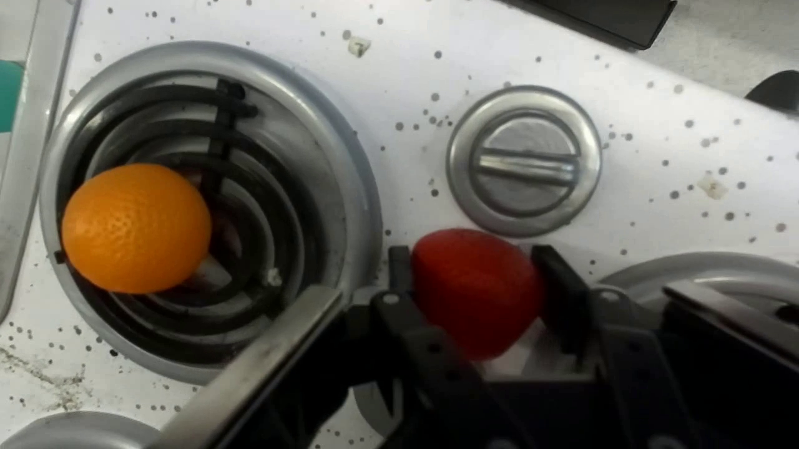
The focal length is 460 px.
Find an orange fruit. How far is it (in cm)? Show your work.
Pixel: (137, 227)
Edge pixels: (136, 164), (136, 294)
Size in pixels = 294 − 164 = 130 px
True size ≈ 4.5 cm
Distance from the camera = focal length × true size / size in pixels = 460 × 4.5 / 130 = 15.9 cm
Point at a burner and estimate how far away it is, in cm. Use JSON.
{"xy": [331, 168], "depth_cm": 17.5}
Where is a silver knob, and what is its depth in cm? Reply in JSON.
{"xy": [524, 161], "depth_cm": 16.4}
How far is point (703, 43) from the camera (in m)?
0.72
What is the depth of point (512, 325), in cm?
14.6
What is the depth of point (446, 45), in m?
0.17
